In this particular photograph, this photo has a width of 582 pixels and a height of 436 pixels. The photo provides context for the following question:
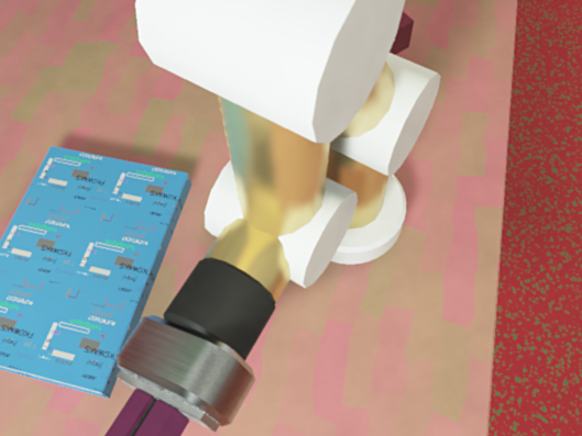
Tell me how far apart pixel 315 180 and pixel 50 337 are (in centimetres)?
32.9

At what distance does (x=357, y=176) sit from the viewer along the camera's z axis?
52.2 centimetres

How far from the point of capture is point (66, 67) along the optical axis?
76.7 cm

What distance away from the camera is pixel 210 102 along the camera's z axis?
0.73m

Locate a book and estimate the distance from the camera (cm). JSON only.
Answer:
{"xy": [73, 270], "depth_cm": 60.8}

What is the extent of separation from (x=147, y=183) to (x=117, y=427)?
0.955 feet

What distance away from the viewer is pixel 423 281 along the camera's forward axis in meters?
0.62

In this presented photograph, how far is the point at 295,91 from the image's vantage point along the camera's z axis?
9.91 inches

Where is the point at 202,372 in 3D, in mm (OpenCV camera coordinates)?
(-57, 101, 405)

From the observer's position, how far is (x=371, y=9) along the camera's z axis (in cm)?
25.6

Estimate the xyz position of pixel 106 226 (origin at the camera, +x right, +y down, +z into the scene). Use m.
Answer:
(-0.190, 0.009, 0.630)

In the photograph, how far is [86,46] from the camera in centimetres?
78.3

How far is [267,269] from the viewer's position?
0.46 meters

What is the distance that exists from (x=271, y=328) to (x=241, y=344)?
0.16 meters
